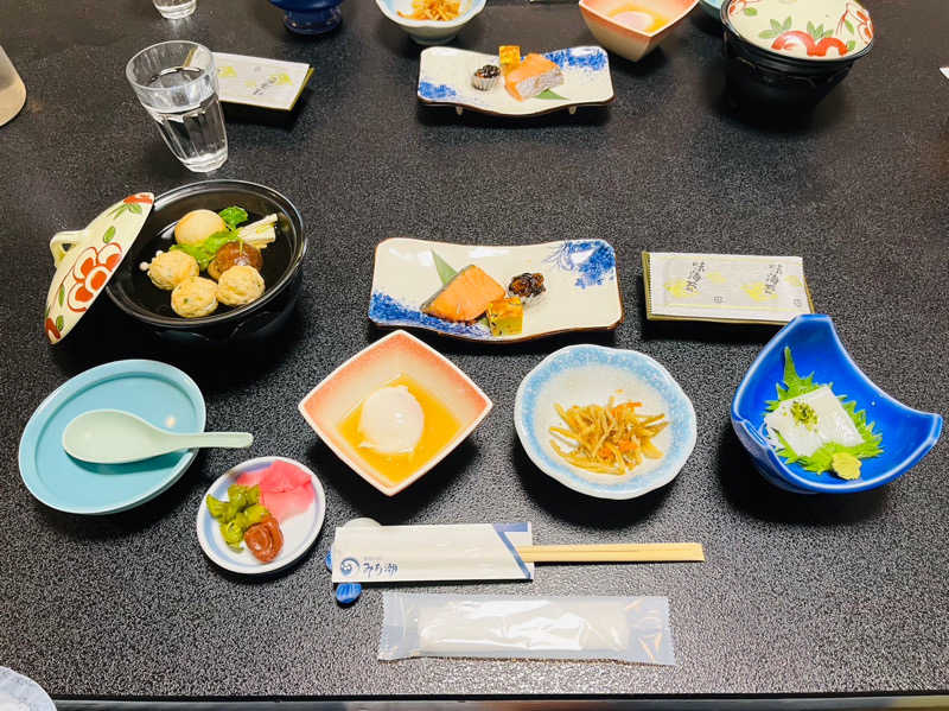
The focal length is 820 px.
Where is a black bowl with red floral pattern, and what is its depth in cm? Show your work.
Position in the image: (224, 318)
Opposite edges: (113, 299), (303, 235)
Apparent size = √((303 - 113)² + (299 - 235)²) = 200 px
Real size ≈ 14.5 cm
Depth = focal length × real size / apparent size = 820 × 14.5 / 200 = 59.5 cm
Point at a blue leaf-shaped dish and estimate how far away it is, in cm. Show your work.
Position in the image: (846, 382)
Opposite edges: (749, 368), (919, 458)
Apparent size = √((919 - 749)² + (458 - 368)²) = 192 px
Real size ≈ 13.3 cm
Depth = focal length × real size / apparent size = 820 × 13.3 / 192 = 56.8 cm
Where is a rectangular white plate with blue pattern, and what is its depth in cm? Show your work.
Position in the image: (547, 316)
Opposite edges: (374, 283), (618, 287)
Apparent size = √((618 - 374)² + (287 - 283)²) = 244 px
Real size ≈ 19.5 cm
Depth = focal length × real size / apparent size = 820 × 19.5 / 244 = 65.5 cm
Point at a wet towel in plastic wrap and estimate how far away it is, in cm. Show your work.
Position in the image: (526, 626)
Opposite edges: (383, 623), (670, 630)
Apparent size = √((670 - 383)² + (630 - 623)²) = 287 px
Real size ≈ 17.7 cm
Depth = focal length × real size / apparent size = 820 × 17.7 / 287 = 50.6 cm
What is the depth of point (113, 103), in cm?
85.0
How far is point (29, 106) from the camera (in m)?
0.84
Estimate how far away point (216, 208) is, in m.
0.64
